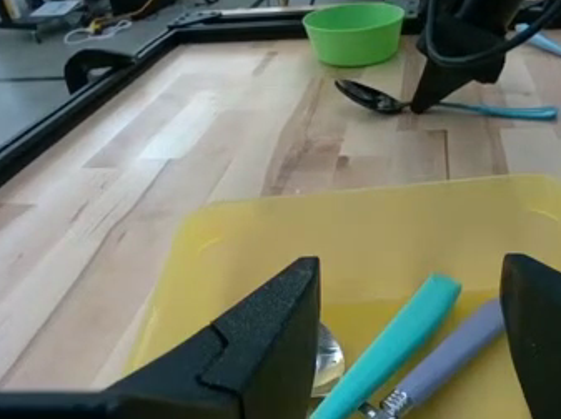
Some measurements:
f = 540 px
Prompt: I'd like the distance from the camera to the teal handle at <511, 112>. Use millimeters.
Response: approximately 479 mm

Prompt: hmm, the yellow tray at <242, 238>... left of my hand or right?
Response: left

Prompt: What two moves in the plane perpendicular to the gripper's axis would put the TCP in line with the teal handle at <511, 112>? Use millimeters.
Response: right 121 mm, down 49 mm

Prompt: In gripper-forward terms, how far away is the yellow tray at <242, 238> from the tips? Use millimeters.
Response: approximately 142 mm

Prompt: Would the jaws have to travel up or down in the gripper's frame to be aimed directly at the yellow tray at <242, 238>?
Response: down

